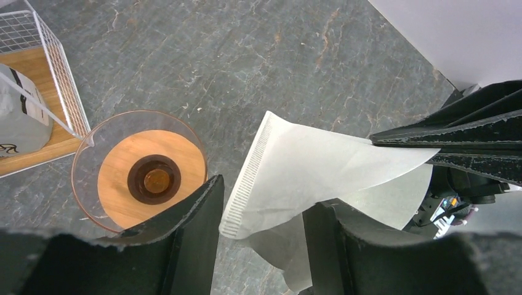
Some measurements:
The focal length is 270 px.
1. Which has fewer pixel columns between it and the image's right edge: the dripper located at 117,178 or the coffee filter located at 308,166?
[A] the coffee filter [B] the dripper
A
2. Scanning the gripper right-to-left across the camera view, does it line up with the dripper located at 117,178 after or before crossing where it is now?
[A] before [B] after
B
3. If both were identical tools, which would look smaller to this wrist camera, the dripper located at 117,178 or the coffee filter located at 308,166?
[A] the coffee filter [B] the dripper
B
